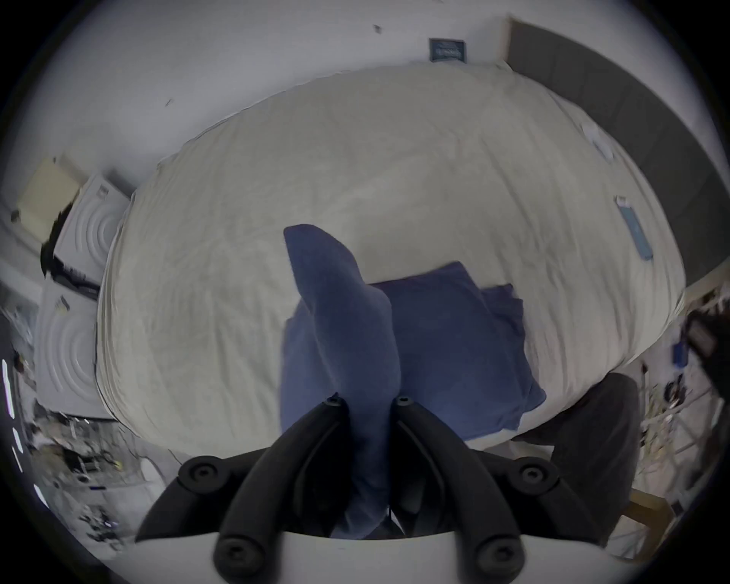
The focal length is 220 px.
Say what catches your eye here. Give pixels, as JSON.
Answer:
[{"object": "shirt", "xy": [453, 337]}]

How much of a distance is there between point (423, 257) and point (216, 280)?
0.952ft

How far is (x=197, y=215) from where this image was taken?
1.101 feet

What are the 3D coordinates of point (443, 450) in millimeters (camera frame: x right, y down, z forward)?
(24, 49, 53)

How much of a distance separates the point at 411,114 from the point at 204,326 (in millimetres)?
513

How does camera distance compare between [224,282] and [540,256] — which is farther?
[224,282]

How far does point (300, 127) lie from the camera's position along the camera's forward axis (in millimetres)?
361

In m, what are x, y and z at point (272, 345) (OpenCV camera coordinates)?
(-0.107, 0.061, 0.230)

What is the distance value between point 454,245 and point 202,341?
35.9cm

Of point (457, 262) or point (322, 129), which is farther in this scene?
point (322, 129)

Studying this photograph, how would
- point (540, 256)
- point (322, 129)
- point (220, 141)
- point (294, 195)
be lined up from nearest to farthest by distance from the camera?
1. point (540, 256)
2. point (294, 195)
3. point (322, 129)
4. point (220, 141)

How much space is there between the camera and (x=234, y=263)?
10.84 inches

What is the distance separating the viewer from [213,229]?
1.014ft

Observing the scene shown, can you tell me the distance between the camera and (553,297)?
0.192 m

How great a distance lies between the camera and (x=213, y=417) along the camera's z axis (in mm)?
217

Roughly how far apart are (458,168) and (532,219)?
0.420 feet

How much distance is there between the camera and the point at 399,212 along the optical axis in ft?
0.836

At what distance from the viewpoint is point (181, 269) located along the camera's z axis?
300 mm
